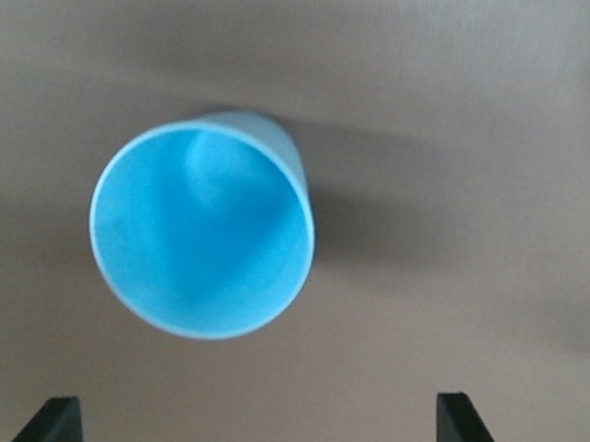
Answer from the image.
### Next, the distance between pixel <143, 378> and pixel <550, 133>. In m, please. Roughly is fine.
It's about 0.23 m.

### is pixel <291, 75> behind pixel <143, 378> depth-wise
Reply YES or NO.
NO.

### am i right that pixel <550, 133> is further from camera than pixel <431, 380>
Reply YES or NO.
NO.

### Pixel <81, 140> and pixel <431, 380>: distance? In m, please. Roughly is fine.
Estimated: 0.21 m.

